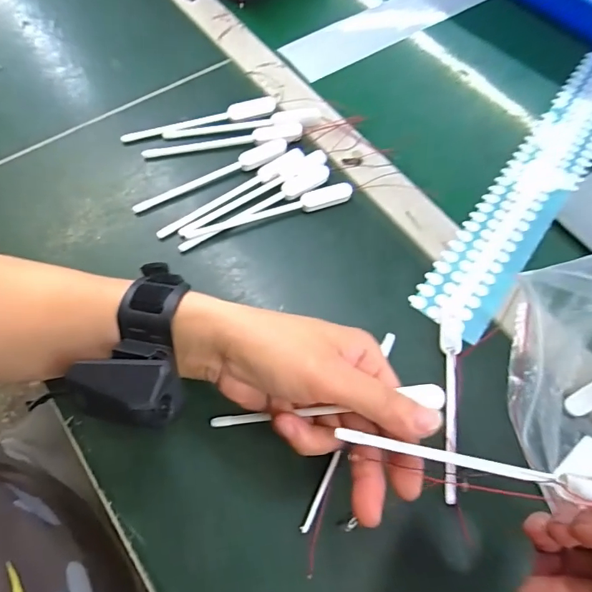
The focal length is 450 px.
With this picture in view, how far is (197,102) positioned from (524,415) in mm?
380

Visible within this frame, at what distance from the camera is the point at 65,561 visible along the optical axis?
0.31m

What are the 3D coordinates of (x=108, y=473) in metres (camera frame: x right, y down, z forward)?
(-0.123, 0.117, 0.284)

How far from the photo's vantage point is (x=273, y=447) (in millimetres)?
300

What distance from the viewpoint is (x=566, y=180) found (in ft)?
1.38

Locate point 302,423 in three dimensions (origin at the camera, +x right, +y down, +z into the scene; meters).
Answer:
(0.003, 0.070, 0.245)

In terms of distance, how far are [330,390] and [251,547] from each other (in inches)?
5.04

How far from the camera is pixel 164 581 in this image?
262mm

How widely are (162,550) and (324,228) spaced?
267mm

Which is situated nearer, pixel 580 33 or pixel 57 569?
pixel 57 569

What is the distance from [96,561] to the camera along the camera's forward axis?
1.228 ft

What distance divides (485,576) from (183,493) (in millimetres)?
191

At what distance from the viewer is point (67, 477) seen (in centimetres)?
42.1

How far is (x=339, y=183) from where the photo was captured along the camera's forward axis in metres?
0.39

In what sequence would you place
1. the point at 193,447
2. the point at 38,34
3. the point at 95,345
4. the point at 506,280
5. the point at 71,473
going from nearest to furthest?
the point at 95,345 → the point at 193,447 → the point at 506,280 → the point at 71,473 → the point at 38,34

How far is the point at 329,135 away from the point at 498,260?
185 millimetres

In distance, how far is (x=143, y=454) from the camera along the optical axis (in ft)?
0.96

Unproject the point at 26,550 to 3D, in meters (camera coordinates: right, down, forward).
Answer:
(-0.180, 0.170, 0.283)

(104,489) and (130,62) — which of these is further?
(130,62)

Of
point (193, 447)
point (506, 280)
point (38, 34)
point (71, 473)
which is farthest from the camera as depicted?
point (38, 34)

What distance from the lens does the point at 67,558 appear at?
1.040 ft

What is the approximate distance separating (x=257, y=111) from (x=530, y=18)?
0.35m
